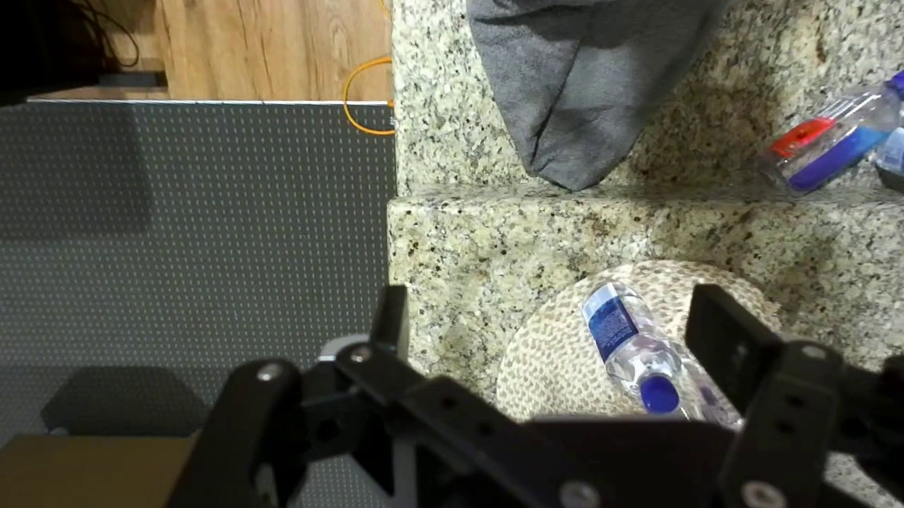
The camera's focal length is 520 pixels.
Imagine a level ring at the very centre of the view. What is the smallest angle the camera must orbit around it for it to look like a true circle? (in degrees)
About 24°.
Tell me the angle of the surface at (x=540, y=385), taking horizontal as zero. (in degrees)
About 3°.
